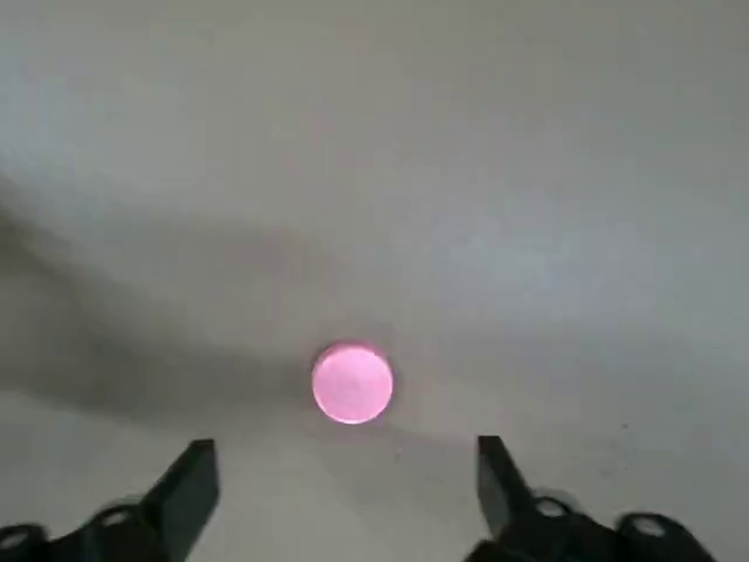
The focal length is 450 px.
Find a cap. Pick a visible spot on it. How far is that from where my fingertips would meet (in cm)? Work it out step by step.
Where the fingertips would meet: at (351, 441), depth ≈ 15.6 cm
Cap: at (352, 379), depth ≈ 22.9 cm
Ahead = object depth - fingertip depth = 22.9 - 15.6 = 7.3 cm
Right of the fingertips ≈ -0.3 cm
Down from the fingertips ≈ -0.6 cm
Total distance = sqrt(ahead^2 + right^2 + down^2) = sqrt(7.3^2 + (-0.3)^2 + (-0.6)^2) = 7.3 cm
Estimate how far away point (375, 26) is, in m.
0.221
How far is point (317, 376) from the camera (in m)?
0.228
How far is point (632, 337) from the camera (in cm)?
24.6
